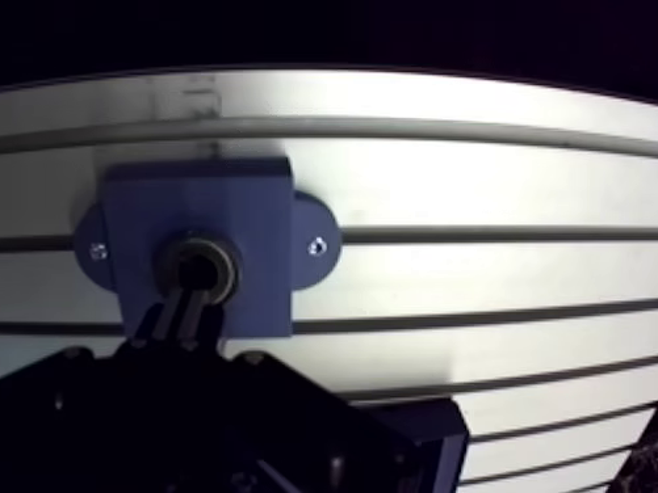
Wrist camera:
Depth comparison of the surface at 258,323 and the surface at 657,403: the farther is the surface at 657,403.
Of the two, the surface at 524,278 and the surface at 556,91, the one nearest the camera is the surface at 556,91.
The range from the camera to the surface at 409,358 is 267 millimetres.
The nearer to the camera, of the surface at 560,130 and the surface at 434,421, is the surface at 560,130.
